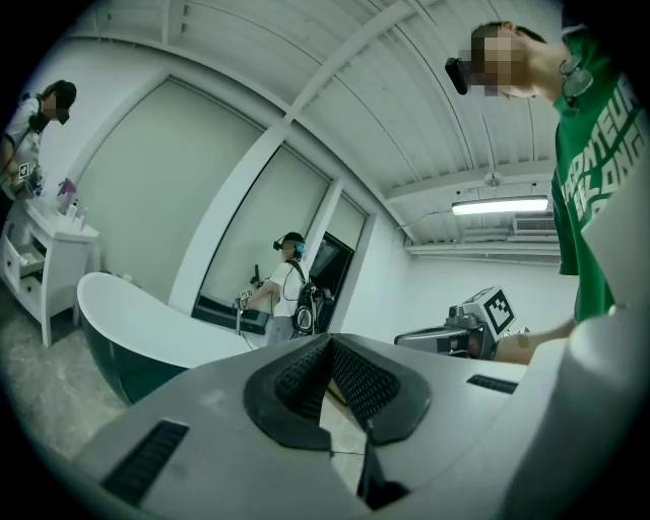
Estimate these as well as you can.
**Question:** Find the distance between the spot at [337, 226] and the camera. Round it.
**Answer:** 2.1 meters

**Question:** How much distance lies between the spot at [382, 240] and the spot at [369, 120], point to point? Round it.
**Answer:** 1.7 meters

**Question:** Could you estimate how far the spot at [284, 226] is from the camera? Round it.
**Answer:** 1.7 meters

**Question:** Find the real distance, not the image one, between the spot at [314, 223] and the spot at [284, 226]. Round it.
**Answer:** 0.4 meters

